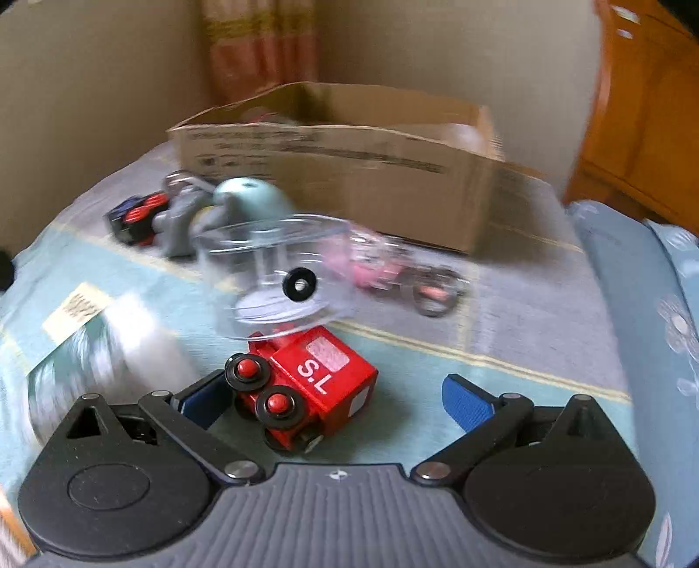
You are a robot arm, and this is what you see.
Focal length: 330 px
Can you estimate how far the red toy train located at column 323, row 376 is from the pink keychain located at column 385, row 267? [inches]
Best guess: 3.6 inches.

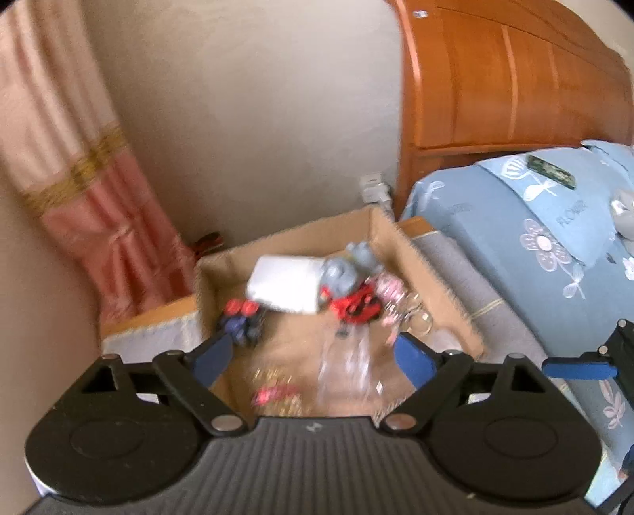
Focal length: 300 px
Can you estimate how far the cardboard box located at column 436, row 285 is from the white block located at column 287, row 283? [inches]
Best guess: 6.5 inches.

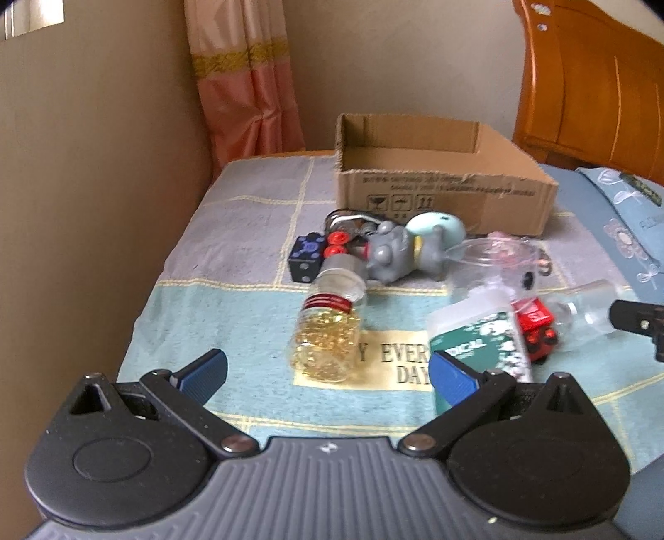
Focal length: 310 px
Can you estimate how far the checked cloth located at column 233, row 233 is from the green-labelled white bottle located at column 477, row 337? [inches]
Best guess: 10.6 inches.

